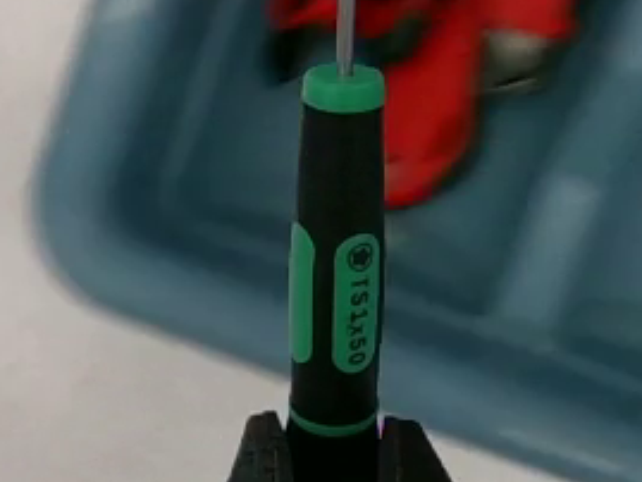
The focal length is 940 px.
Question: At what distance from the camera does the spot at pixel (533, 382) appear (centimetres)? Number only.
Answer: 24.4

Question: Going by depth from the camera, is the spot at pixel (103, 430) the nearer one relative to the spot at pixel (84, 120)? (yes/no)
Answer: No

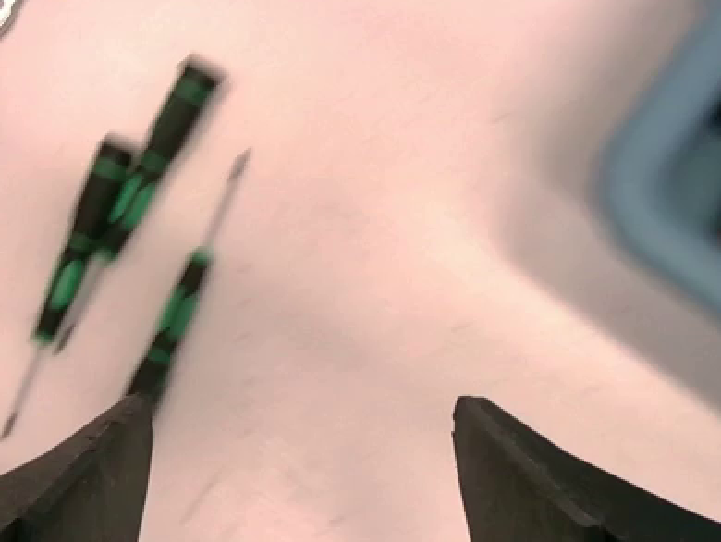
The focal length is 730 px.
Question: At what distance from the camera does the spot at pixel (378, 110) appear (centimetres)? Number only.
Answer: 33.0

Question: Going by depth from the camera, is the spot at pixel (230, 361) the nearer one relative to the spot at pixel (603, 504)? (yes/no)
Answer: No

